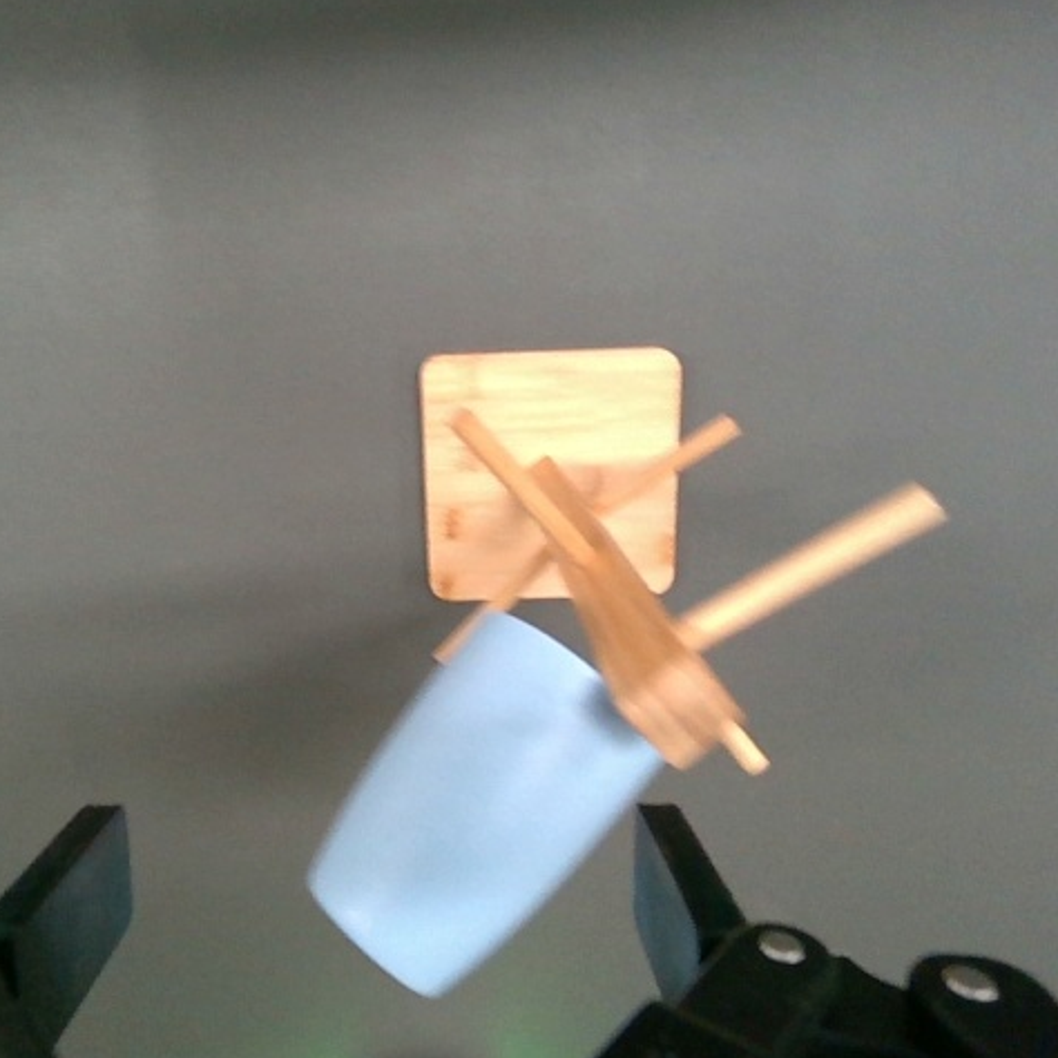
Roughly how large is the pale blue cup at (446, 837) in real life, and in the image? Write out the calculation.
Real span ≈ 10.6 cm
Edges: (356, 942), (591, 670)
Span in pixels = √((591 - 356)² + (942 - 670)²) = 359 px
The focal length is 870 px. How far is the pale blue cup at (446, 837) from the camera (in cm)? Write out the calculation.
Distance = focal length × real span / span in pixels = 870 × 10.6 / 359 = 25.7 cm
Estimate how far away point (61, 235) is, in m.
0.537
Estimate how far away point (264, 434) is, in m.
0.565
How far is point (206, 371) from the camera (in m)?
0.556
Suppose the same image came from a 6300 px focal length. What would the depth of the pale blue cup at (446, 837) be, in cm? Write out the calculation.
Distance = focal length × real span / span in pixels = 6300 × 10.6 / 359 = 186.0 cm
